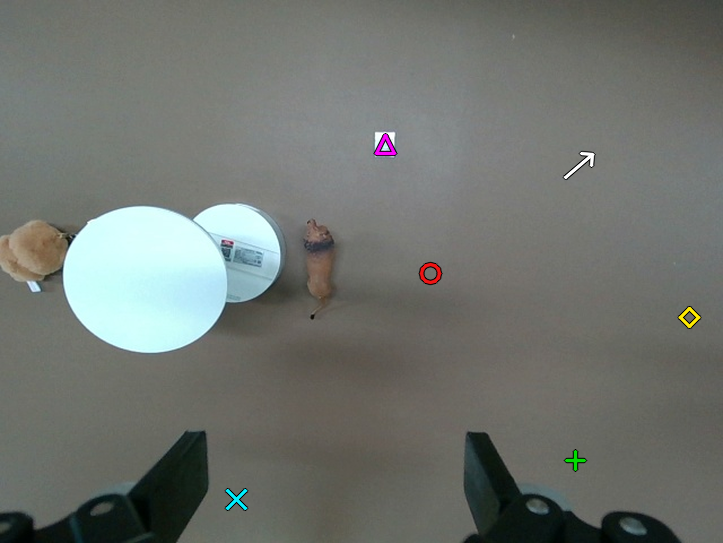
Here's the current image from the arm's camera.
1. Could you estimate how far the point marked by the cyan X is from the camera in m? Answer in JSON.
{"estimate_m": 0.607}
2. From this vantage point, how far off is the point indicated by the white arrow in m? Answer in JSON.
{"estimate_m": 0.532}
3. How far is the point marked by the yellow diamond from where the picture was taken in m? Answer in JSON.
{"estimate_m": 0.570}
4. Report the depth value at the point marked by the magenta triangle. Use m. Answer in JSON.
{"estimate_m": 0.527}
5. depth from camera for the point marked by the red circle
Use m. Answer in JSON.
{"estimate_m": 0.556}
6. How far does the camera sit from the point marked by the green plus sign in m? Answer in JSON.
{"estimate_m": 0.603}
